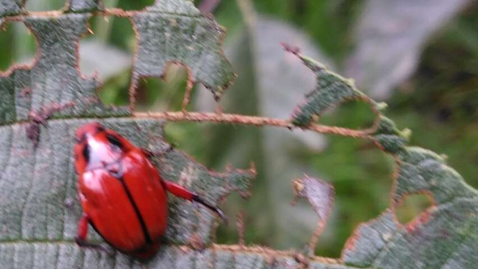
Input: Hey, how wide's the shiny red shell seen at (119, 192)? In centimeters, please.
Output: 0.9cm
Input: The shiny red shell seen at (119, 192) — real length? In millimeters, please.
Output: 15mm
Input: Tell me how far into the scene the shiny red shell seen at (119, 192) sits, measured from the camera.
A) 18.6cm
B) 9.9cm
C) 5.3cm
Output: B
